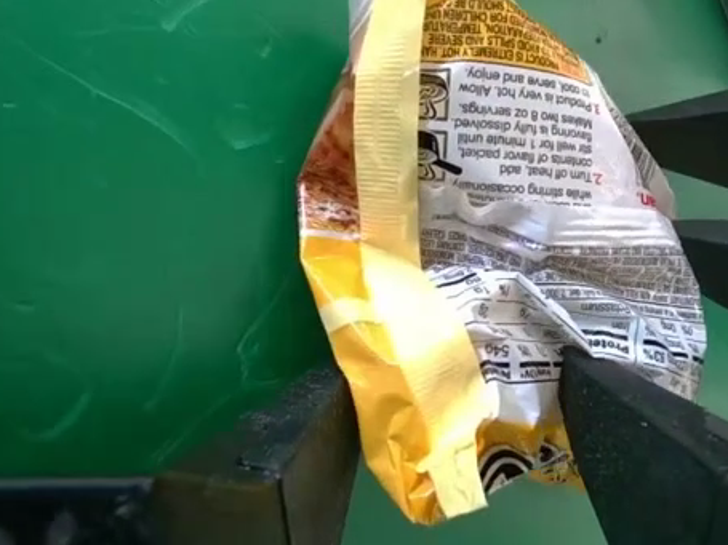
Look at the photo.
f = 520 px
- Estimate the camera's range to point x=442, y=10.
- 9.3 centimetres
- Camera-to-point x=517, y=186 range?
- 9.5 centimetres
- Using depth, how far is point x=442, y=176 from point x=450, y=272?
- 1.7 centimetres
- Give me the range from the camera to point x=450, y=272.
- 9.3 centimetres
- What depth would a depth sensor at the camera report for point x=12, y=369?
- 8.0 centimetres
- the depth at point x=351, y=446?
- 8.9 centimetres
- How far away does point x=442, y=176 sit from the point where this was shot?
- 9.3 centimetres
